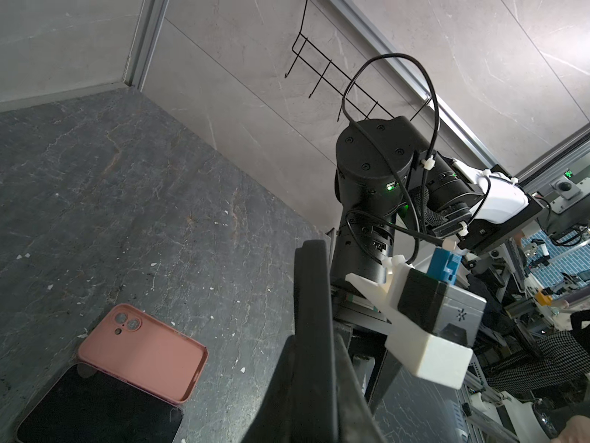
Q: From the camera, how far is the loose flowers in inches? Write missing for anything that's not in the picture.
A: missing
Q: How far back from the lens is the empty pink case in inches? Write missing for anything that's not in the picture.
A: Looks like 14.6 inches.
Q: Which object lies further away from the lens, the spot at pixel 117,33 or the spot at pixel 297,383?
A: That would be the spot at pixel 117,33.
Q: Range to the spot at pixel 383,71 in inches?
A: Close to 23.2 inches.
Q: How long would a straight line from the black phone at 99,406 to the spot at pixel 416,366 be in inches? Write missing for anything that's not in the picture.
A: Looks like 14.8 inches.
